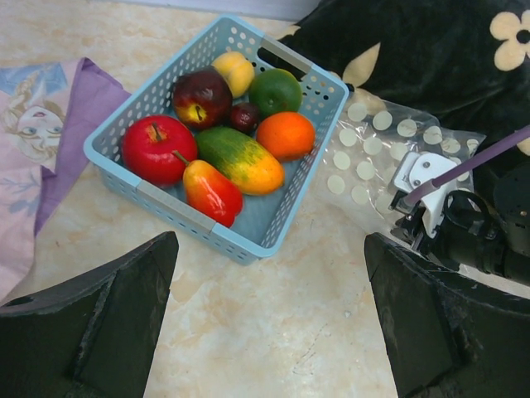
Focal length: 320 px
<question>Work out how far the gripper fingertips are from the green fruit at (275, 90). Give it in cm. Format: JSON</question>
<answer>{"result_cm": 33.8}</answer>
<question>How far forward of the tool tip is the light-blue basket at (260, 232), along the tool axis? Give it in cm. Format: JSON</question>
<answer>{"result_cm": 14.8}</answer>
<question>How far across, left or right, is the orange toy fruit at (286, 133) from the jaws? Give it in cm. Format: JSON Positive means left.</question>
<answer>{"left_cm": -1.7}</answer>
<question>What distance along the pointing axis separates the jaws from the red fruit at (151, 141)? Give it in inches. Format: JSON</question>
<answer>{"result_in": 7.1}</answer>
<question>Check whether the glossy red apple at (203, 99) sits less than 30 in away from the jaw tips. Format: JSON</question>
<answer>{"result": true}</answer>
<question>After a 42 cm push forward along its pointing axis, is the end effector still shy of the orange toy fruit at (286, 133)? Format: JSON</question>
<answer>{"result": false}</answer>
